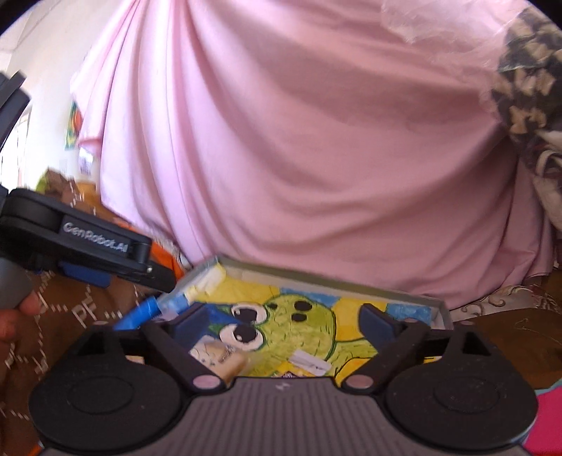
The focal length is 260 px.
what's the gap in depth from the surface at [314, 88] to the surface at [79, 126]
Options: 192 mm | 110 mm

192 mm

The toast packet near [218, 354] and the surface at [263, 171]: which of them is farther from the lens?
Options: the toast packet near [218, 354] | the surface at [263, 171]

the surface at [263, 171]

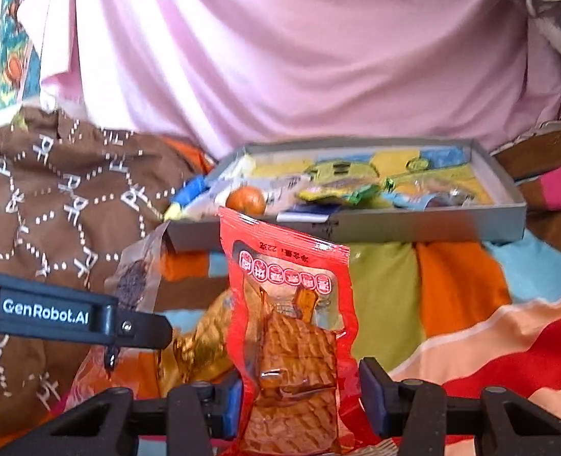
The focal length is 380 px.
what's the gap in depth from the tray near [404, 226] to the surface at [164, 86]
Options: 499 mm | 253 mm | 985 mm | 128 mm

253 mm

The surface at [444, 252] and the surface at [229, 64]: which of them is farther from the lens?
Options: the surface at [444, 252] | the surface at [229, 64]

the surface at [229, 64]

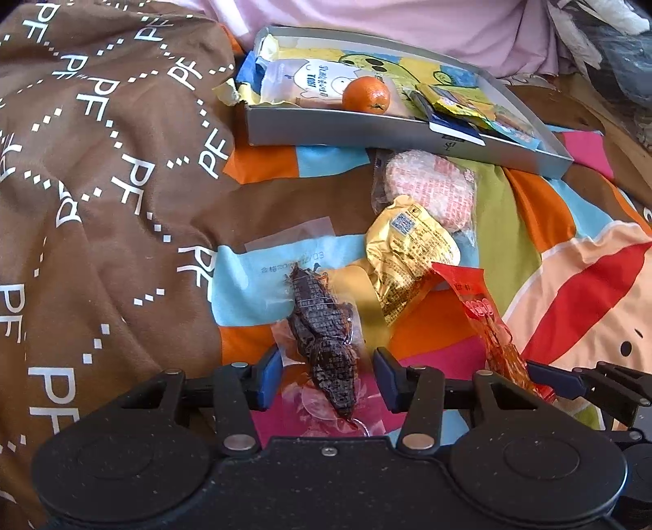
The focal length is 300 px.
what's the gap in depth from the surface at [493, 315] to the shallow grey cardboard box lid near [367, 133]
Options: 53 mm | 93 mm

53 mm

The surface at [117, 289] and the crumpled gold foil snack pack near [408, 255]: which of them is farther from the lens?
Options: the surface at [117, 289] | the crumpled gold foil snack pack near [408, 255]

the crumpled gold foil snack pack near [408, 255]

